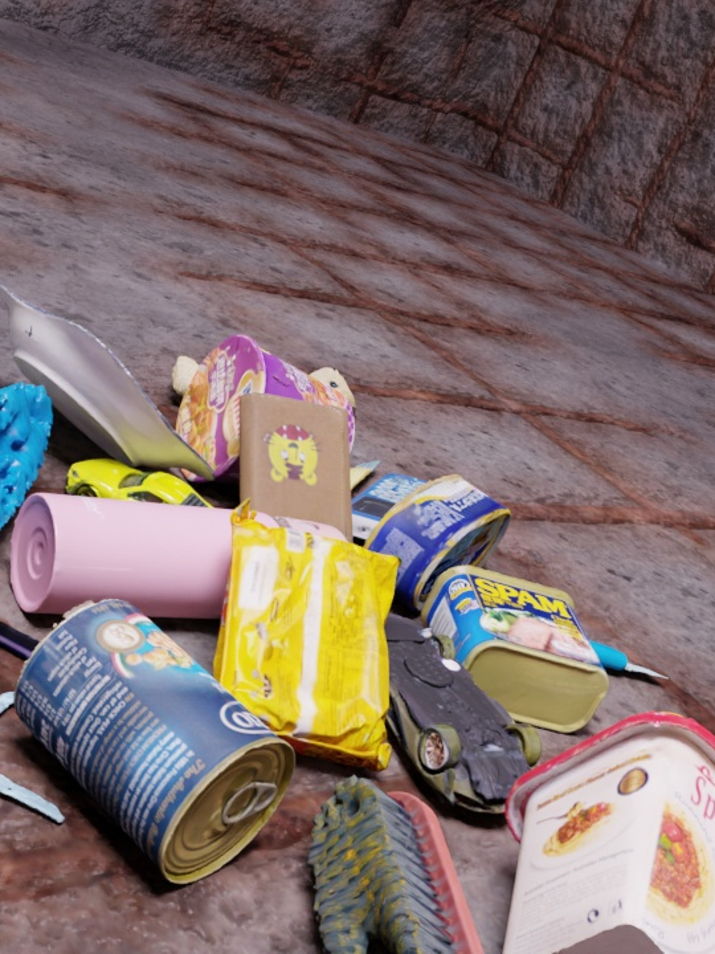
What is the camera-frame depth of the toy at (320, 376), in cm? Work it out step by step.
Opposite edges: (170, 375), (347, 383)
Physical size across the line of sight ≈ 14.5 cm
Size in the image = √((347 − 170)² + (383 − 375)²) = 177 px
Focal length ≈ 1210 px
Distance = focal length × physical size ÷ size in the image = 1210 × 14.5 ÷ 177 = 99.1 cm
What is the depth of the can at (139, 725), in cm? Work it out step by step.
Opposite edges: (43, 638), (254, 838)
Physical size across the line of sight ≈ 12.9 cm
Size in the image = √((254 − 43)² + (838 − 638)²) = 291 px
Distance = focal length × physical size ÷ size in the image = 1210 × 12.9 ÷ 291 = 53.6 cm
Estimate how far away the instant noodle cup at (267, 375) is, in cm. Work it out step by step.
Opposite edges: (177, 409), (354, 407)
Physical size across the line of sight ≈ 13.0 cm
Size in the image = √((354 − 177)² + (409 − 407)²) = 177 px
Distance = focal length × physical size ÷ size in the image = 1210 × 13.0 ÷ 177 = 88.9 cm
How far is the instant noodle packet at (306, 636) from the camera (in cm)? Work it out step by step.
Opposite edges: (308, 522), (308, 754)
Physical size across the line of sight ≈ 12.4 cm
Size in the image = 754 − 522 = 232 px
Distance = focal length × physical size ÷ size in the image = 1210 × 12.4 ÷ 232 = 64.7 cm
